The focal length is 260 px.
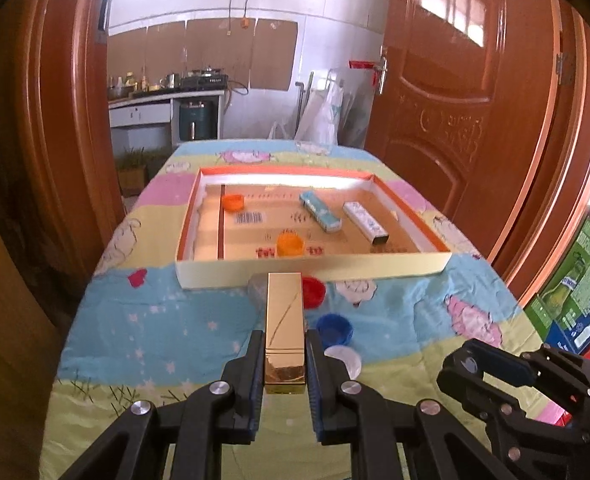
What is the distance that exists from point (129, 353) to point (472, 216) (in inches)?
31.65

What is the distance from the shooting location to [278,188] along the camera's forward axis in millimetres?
411

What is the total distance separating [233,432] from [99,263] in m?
0.258

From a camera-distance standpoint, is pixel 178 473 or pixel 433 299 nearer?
pixel 178 473

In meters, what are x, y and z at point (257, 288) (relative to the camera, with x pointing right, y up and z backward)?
(-0.031, -0.039, -0.211)

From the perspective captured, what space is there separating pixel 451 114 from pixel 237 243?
2.559 feet

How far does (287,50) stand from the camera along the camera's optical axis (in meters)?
1.737

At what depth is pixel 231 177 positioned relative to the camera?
39.7 centimetres

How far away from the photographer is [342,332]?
197mm

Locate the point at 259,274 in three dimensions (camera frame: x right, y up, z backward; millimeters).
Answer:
(-31, -30, -224)

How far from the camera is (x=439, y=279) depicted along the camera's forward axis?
0.274 m

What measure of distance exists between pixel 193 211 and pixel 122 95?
5.724 feet

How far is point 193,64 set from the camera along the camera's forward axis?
1642 millimetres

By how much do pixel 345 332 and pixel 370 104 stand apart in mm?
1716

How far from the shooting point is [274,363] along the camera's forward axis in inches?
3.93

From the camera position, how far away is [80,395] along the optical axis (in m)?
0.112

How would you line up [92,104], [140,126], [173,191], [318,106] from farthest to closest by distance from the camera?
[140,126]
[318,106]
[173,191]
[92,104]

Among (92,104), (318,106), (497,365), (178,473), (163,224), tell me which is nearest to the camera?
(178,473)

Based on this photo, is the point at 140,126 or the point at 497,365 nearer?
the point at 497,365

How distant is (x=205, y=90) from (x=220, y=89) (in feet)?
0.321

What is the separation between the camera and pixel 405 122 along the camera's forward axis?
2.890 feet

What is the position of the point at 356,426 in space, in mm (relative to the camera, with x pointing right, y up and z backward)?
(19, -54, -60)

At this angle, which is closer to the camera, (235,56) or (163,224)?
(163,224)
